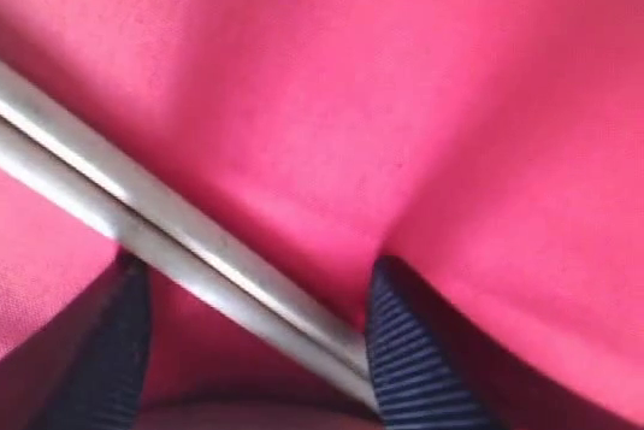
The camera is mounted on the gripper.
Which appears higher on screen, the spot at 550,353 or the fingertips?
The fingertips are higher in the picture.
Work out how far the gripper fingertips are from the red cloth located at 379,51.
My estimate: 56 mm.
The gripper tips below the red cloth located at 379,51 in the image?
Yes.
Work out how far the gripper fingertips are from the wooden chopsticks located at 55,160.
My estimate: 50 mm.
